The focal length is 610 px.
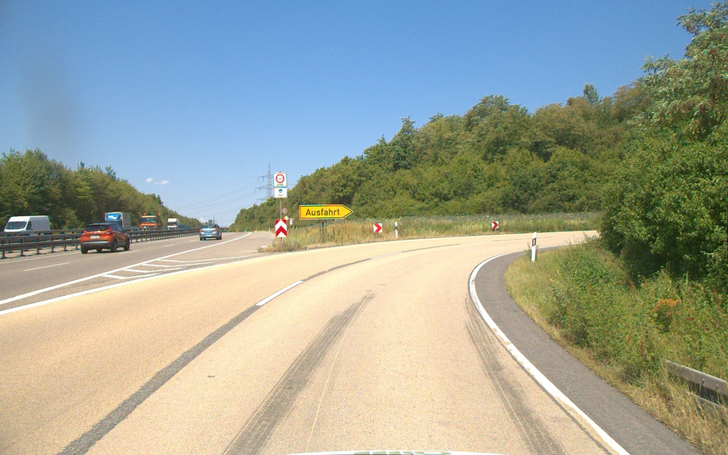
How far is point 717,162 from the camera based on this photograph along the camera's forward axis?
1137 centimetres

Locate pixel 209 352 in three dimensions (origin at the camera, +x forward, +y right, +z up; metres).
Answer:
(6.77, -1.77, -1.35)

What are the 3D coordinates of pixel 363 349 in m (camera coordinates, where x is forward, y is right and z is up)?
(7.15, -0.08, -1.40)

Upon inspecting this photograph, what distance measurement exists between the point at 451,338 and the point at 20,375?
4.87 m

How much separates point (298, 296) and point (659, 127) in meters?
12.7

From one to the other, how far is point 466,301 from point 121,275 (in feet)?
29.8

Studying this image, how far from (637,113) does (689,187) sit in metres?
11.8

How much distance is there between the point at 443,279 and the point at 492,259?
22.5ft

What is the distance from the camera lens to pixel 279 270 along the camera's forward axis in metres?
16.5

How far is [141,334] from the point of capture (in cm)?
784

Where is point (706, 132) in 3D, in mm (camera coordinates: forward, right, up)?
(13119, 7223, 1854)

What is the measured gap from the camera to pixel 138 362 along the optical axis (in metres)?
6.35

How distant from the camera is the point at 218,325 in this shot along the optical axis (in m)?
8.51

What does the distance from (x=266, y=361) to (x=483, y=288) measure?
26.1 ft

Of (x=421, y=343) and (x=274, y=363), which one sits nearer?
(x=274, y=363)

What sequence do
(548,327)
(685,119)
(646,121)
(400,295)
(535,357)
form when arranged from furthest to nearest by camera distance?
1. (646,121)
2. (685,119)
3. (400,295)
4. (548,327)
5. (535,357)

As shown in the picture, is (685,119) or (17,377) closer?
(17,377)

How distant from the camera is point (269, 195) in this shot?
27.0 meters

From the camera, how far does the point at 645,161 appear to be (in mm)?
16074

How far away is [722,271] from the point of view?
9.87 meters

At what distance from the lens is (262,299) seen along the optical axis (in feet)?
36.1

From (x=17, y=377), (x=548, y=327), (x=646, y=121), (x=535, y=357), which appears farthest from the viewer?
(x=646, y=121)
